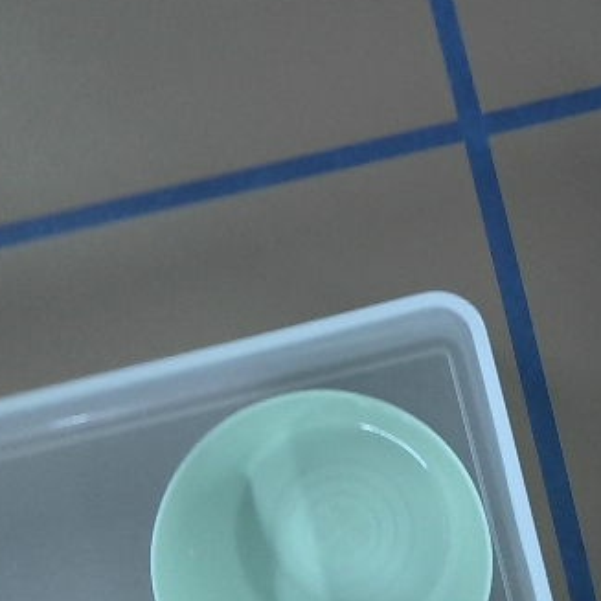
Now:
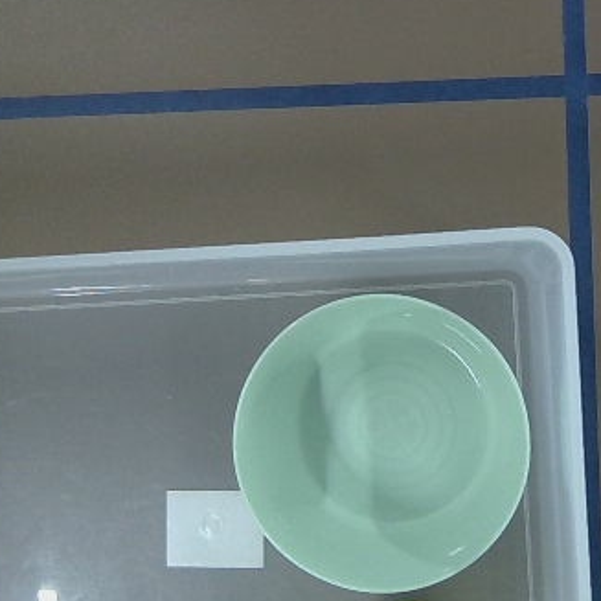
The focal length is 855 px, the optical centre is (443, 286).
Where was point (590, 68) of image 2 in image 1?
[485, 107]
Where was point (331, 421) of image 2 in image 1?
[273, 539]
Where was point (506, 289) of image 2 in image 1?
[440, 358]
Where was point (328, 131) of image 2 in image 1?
[216, 223]
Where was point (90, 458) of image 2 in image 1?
out of view
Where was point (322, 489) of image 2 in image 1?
out of view
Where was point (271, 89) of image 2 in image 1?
[147, 189]
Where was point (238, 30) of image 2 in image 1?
[101, 133]
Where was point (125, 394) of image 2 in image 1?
[43, 550]
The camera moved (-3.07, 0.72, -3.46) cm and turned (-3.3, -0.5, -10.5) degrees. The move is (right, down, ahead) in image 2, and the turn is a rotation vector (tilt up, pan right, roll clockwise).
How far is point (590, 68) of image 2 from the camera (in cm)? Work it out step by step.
Match in image 1: (485, 107)
Lens distortion: small
Without the rotation = (485, 107) rotated by (3.3, 0.5, 10.5) degrees = (530, 67)
Parallax in x = 530 - 590 = -60 px
Pixels from centre = 530 - 443 = 87 px
Depth = (focal length · move right - pixels from centre · move ahead) / parallax = (855 · (-3.07) - 87 · (-3.46)) / (-60) = (-2624.85 - (-301.02)) / (-60) = -2323.83 / (-60) = 38.7 cm
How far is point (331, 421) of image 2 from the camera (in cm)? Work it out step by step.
Match in image 1: (273, 539)
Lens distortion: small
Without the rotation = (273, 539) rotated by (3.3, 0.5, 10.5) degrees = (245, 452)
Parallax in x = 245 - 331 = -86 px
Pixels from centre = 245 - 443 = -198 px
Depth = (focal length · move right - pixels from centre · move ahead) / parallax = (855 · (-3.07) - (-198) · (-3.46)) / (-86) = (-2624.85 - 685.08) / (-86) = -3309.93 / (-86) = 38.5 cm
